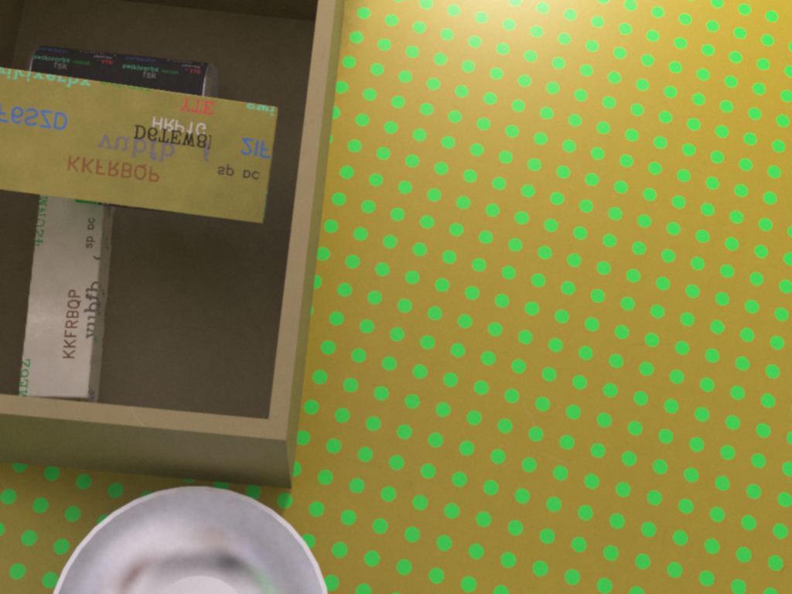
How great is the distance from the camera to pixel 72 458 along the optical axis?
79.7 centimetres

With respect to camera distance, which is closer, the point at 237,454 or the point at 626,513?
the point at 237,454

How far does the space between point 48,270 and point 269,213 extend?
0.545 ft

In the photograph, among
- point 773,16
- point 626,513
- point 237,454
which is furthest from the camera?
point 773,16

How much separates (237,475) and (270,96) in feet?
0.990

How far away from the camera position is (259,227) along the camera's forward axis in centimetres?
89.8

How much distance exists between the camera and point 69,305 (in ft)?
2.722

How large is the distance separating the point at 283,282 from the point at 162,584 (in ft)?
0.752

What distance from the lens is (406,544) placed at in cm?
83.5

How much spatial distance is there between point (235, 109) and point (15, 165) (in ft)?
0.451

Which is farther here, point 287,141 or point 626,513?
point 287,141

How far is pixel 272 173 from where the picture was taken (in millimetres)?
912

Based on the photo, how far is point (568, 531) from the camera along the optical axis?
84.5 centimetres

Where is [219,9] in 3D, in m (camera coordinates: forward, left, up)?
(0.950, 0.139, 0.226)

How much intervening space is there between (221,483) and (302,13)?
0.371m

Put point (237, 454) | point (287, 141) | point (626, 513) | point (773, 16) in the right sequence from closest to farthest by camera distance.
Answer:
point (237, 454)
point (626, 513)
point (287, 141)
point (773, 16)

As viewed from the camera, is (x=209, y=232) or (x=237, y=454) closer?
(x=237, y=454)

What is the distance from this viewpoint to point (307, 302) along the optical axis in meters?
0.798

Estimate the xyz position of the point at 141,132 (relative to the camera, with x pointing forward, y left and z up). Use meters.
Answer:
(0.740, 0.156, 0.101)

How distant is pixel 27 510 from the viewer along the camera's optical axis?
826mm

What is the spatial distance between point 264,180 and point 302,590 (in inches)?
10.61

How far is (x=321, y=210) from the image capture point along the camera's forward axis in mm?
889

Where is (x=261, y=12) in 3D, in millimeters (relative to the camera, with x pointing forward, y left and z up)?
(950, 106, 224)
